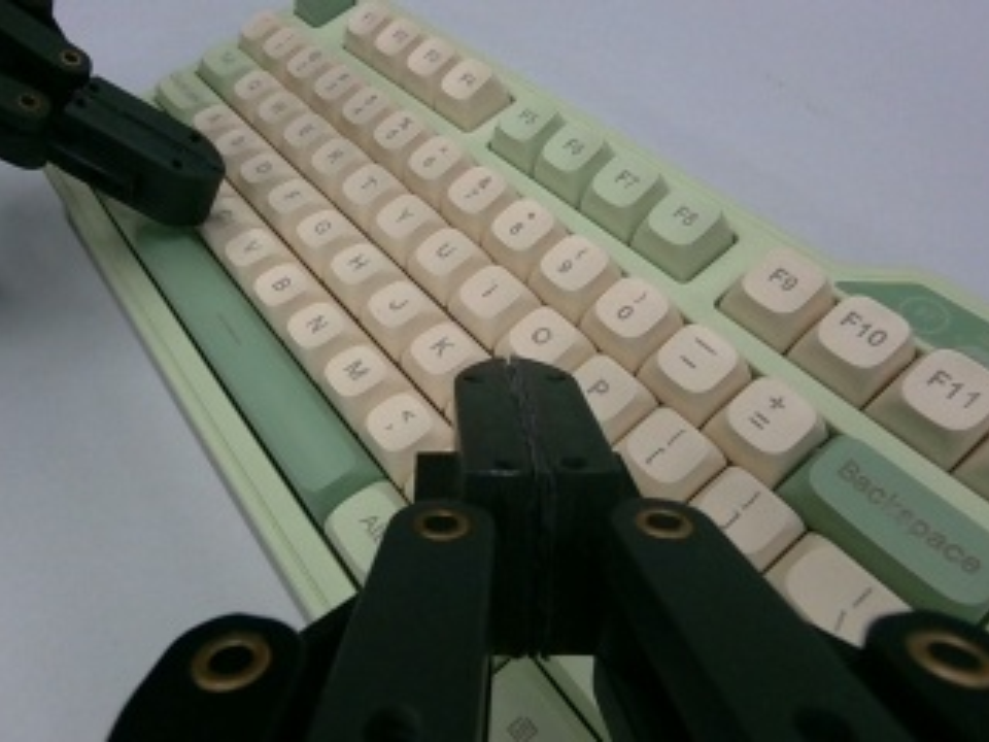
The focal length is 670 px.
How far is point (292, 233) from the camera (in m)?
0.198
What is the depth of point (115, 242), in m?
0.211
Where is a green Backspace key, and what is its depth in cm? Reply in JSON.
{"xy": [913, 527], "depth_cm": 11.8}
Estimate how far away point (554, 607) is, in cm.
7.6
